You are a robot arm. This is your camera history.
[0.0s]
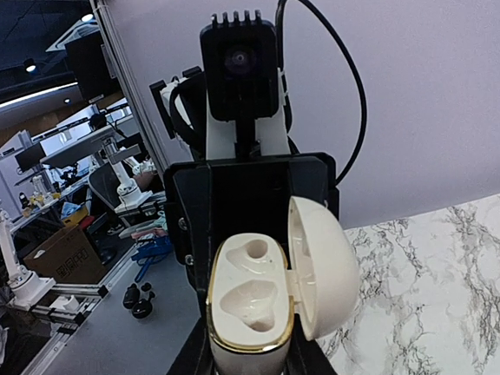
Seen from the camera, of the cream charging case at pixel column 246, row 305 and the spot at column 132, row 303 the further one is the spot at column 132, row 303.
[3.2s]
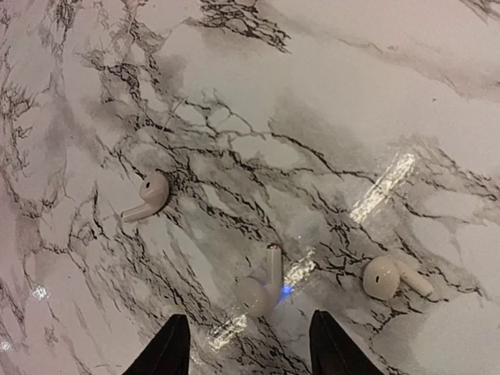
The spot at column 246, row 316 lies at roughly 12.7 cm from the camera.
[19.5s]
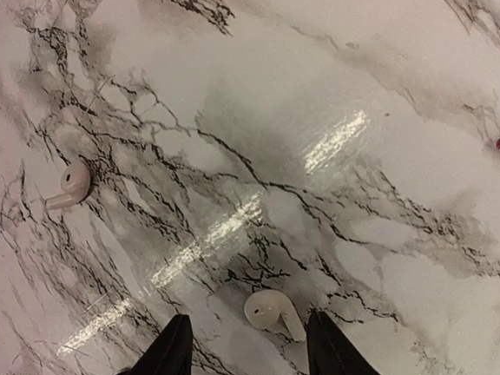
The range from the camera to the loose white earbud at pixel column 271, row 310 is 12.3 cm.
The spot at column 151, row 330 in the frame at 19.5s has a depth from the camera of 13.0 cm.
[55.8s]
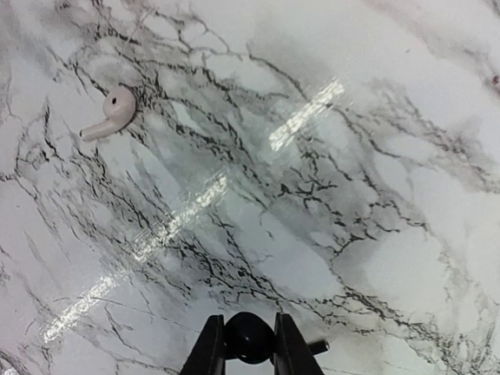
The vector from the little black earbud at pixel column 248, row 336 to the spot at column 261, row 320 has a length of 0.8 cm.
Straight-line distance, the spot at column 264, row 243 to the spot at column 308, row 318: 4.7 cm.
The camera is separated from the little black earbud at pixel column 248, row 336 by 8.8 cm.
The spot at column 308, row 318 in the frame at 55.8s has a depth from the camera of 14.1 cm.
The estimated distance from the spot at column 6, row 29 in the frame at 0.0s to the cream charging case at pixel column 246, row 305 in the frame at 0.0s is 442.5 cm.
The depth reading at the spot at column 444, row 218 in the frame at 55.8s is 13.5 cm.
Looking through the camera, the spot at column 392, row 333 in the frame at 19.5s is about 11.7 cm away.
